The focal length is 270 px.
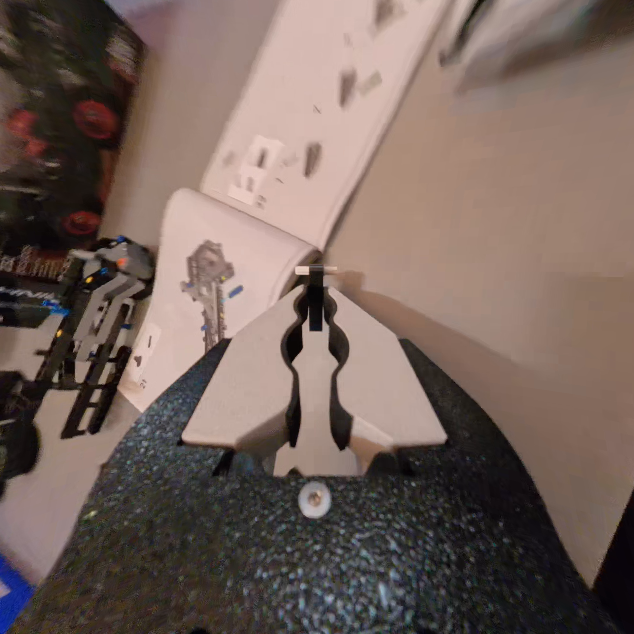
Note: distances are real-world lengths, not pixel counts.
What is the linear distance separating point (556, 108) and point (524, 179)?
0.127ft

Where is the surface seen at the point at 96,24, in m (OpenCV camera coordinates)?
(-0.195, -0.259, 0.235)

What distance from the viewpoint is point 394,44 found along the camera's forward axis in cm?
17.4

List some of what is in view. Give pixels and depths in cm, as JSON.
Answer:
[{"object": "white pin", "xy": [302, 270], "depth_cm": 14.6}, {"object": "partly built chassis", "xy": [99, 308], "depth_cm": 22.7}, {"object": "small black beam", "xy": [315, 301], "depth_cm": 14.7}]

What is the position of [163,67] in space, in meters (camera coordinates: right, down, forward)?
(-0.149, -0.243, 0.259)

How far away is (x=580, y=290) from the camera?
5.16 inches

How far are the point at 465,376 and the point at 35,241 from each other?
35.5 centimetres

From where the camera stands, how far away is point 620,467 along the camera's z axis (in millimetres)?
120

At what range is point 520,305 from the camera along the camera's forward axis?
0.458ft

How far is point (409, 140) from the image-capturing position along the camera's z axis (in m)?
0.17

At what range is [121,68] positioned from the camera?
25.9 cm

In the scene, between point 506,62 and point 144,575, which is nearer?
point 144,575

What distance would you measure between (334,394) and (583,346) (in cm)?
13.5

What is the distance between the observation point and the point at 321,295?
0.14 m

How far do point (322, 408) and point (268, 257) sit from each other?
10.3 cm

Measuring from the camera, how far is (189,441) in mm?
64

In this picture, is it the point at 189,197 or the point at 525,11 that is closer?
the point at 525,11
